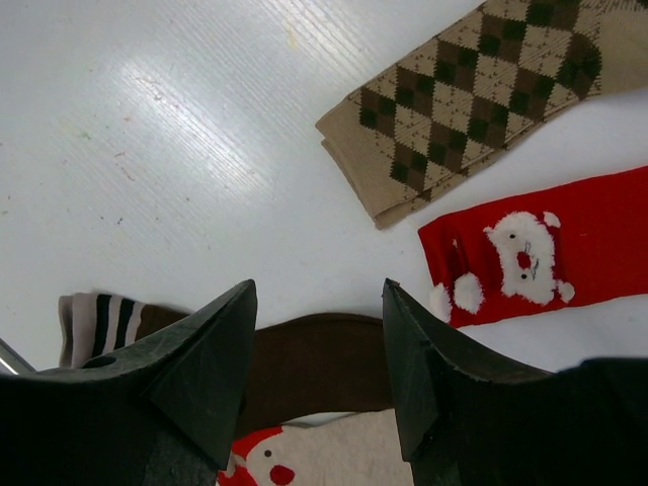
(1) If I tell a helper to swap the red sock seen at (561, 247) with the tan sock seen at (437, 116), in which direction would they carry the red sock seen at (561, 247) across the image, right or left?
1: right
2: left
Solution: 2
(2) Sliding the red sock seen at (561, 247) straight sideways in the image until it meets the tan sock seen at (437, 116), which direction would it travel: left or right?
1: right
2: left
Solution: 2
